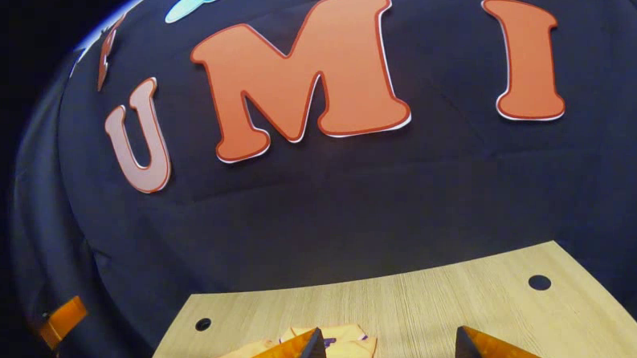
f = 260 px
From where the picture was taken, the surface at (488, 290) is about 38 centimeters away.
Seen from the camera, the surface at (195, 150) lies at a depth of 48 centimeters.
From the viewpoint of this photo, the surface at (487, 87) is 33 centimeters away.
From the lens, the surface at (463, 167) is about 40 centimeters away.
